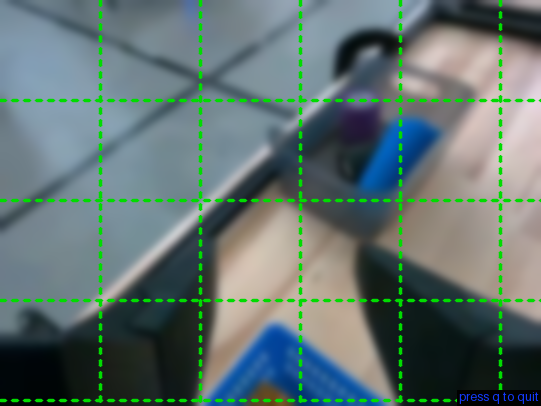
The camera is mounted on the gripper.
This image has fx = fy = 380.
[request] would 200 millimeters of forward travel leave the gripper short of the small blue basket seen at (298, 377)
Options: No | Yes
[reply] No
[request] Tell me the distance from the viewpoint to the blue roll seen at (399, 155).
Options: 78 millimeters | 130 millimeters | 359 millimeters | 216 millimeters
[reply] 359 millimeters
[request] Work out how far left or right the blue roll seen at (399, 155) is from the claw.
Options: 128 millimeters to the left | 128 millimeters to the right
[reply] 128 millimeters to the right
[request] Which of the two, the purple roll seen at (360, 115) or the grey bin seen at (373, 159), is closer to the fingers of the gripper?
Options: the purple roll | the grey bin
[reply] the grey bin
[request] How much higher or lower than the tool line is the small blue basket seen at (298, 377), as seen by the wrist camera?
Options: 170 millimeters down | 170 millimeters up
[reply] 170 millimeters down
